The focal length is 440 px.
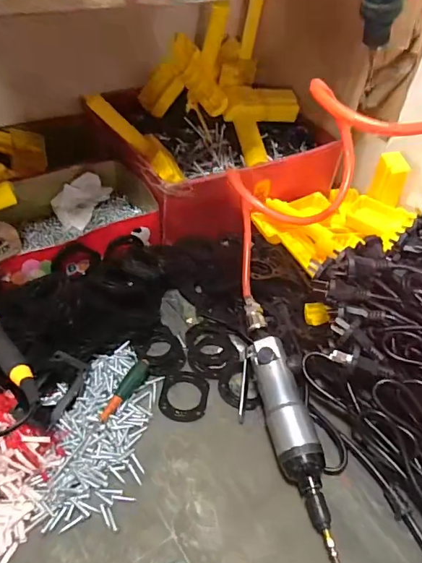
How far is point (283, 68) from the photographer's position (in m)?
0.72

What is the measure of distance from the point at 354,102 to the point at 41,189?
43.4 centimetres

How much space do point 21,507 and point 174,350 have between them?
0.21 m

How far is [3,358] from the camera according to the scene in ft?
1.23

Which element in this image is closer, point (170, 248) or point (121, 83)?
point (170, 248)

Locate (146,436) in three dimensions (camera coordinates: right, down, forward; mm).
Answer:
(-63, 152, 416)

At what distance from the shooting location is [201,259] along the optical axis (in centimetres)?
58.1

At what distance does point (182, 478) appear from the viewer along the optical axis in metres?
0.39

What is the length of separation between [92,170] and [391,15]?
1.275 ft

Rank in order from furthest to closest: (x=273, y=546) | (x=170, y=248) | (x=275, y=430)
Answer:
(x=170, y=248)
(x=275, y=430)
(x=273, y=546)

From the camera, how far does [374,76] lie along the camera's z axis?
620 millimetres

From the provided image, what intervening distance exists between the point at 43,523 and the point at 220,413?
0.616 ft

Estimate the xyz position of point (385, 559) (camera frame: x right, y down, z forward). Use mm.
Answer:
(147, 235, 351)

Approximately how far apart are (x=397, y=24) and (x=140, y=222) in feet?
1.23

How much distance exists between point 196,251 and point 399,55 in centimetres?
34.7

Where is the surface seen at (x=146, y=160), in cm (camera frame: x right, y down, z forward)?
(-8.1, -14.7, 57.3)

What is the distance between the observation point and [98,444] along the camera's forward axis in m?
0.40

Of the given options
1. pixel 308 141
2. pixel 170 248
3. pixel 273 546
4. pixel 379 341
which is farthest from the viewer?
pixel 308 141

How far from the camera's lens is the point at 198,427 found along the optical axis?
43.0 cm

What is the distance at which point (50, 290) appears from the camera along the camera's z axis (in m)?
0.47

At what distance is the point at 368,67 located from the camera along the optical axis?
0.60m

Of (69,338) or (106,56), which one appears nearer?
(69,338)
